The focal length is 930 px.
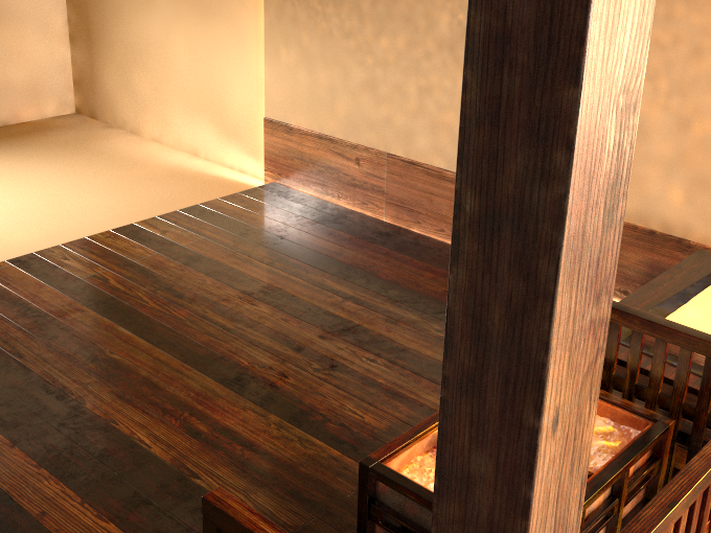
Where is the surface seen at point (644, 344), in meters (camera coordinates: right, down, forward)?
(0.76, 0.21, 2.44)

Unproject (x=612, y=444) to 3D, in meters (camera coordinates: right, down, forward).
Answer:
(0.60, 0.41, 2.16)

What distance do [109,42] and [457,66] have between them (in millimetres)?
2512

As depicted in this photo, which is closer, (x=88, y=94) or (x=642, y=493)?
(x=642, y=493)

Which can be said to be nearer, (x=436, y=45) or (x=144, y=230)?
(x=436, y=45)

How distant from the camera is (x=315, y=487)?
2407mm

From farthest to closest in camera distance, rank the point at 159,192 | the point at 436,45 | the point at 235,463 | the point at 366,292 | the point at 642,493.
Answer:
the point at 159,192, the point at 436,45, the point at 366,292, the point at 235,463, the point at 642,493

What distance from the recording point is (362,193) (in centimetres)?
421

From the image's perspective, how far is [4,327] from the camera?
3154 mm

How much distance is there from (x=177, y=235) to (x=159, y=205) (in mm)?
520

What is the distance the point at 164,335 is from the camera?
3.13 metres

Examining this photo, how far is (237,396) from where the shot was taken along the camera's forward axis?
2.79 metres

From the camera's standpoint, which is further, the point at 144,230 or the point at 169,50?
the point at 169,50

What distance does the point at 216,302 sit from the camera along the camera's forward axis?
336cm

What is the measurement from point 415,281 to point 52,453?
154cm

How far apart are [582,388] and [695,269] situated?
88.5 inches

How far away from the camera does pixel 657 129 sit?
10.3 feet

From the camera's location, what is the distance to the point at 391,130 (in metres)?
3.99

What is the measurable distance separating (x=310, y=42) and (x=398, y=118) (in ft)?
1.96

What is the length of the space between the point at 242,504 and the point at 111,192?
3.21m

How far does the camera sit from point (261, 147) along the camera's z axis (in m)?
4.71

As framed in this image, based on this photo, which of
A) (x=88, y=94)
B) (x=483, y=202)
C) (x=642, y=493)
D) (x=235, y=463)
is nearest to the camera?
(x=483, y=202)

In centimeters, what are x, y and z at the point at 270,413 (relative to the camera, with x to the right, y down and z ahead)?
(-25, 42, 272)
